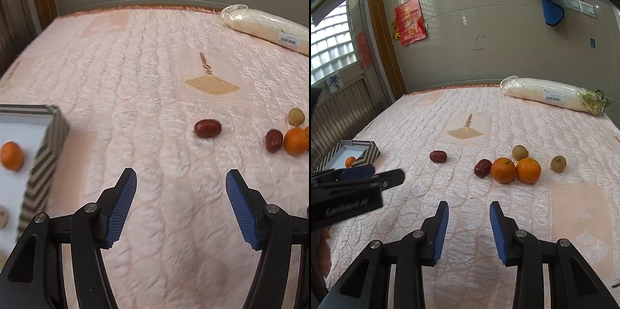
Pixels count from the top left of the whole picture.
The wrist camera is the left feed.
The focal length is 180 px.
> In the real world, how long is the lone red date at [207, 128] in centimeters?
2.9 centimetres.
> Can you estimate how wide the lone red date at [207, 128] actually is in centimeters?
2.0 centimetres.
